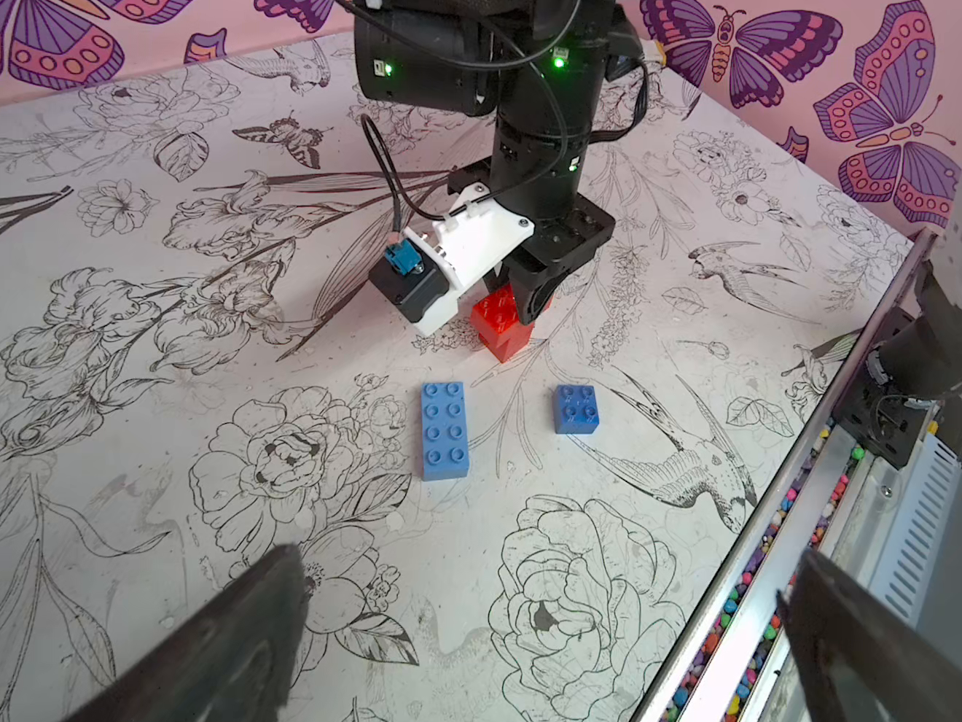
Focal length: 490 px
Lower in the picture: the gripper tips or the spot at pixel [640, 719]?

the spot at pixel [640, 719]

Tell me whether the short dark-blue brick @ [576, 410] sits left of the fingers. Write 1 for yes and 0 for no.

0

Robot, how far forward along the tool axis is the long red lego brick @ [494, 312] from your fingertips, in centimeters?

27.1 centimeters

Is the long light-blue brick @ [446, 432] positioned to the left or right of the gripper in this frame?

left

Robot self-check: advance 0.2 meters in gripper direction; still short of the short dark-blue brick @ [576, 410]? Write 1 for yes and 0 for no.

1

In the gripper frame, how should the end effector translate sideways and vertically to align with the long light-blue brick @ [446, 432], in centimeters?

left by 7.5 centimeters, down by 15.4 centimeters

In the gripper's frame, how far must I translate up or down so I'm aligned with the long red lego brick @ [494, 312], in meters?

down by 0.093 meters

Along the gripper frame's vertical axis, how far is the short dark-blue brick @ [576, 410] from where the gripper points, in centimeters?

down by 16.1 centimeters

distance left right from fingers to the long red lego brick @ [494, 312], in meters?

left by 0.043 meters

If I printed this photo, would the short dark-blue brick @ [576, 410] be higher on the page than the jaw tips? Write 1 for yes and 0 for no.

1

